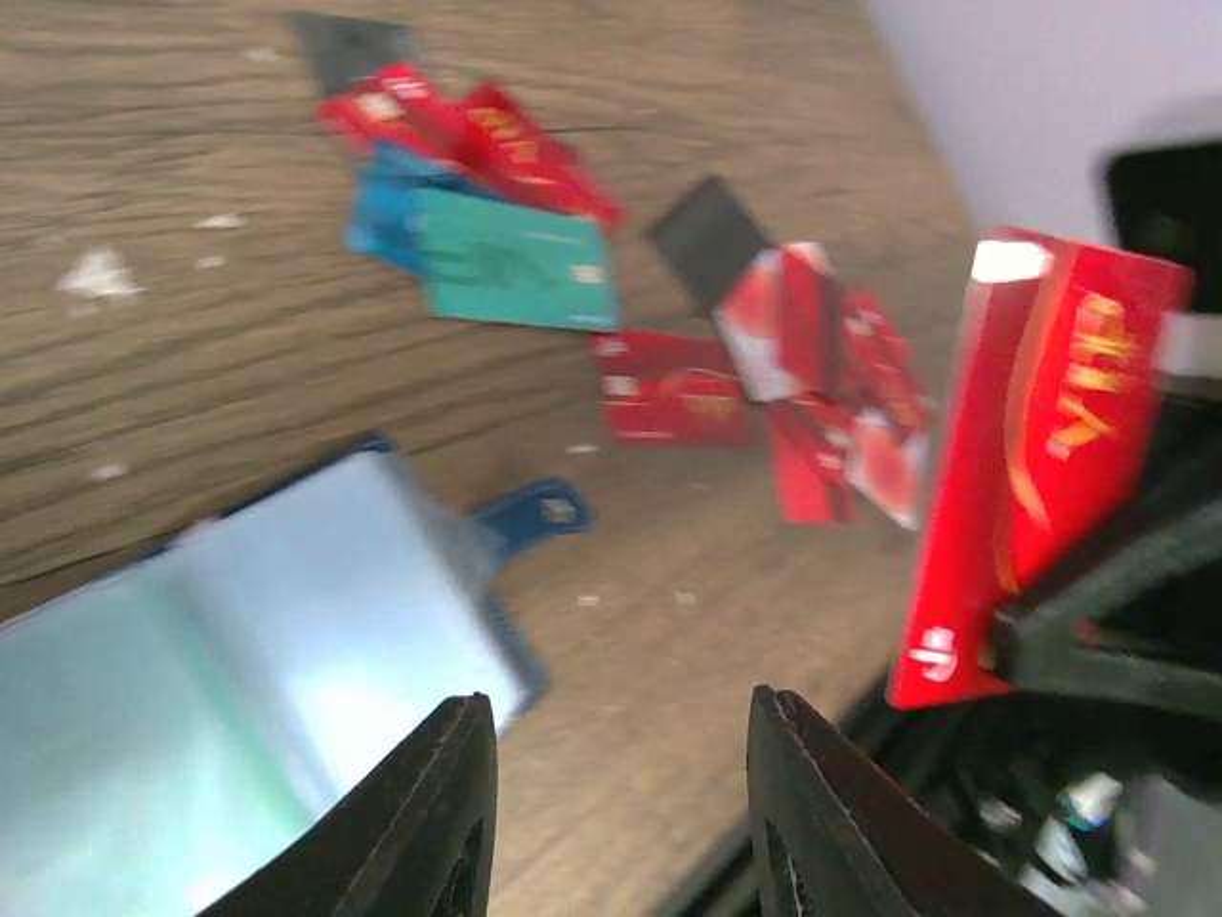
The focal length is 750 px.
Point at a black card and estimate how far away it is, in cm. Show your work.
Pixel: (707, 237)
Edges: (677, 202), (738, 279)
Size in the image = √((738 − 677)² + (279 − 202)²) = 98 px
Real size ≈ 5.0 cm
Distance = focal length × real size / size in the image = 750 × 5.0 / 98 = 38.3 cm
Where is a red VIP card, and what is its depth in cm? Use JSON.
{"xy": [673, 390], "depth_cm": 34.1}
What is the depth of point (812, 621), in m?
0.348
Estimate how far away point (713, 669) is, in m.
0.305
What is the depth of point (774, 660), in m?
0.327
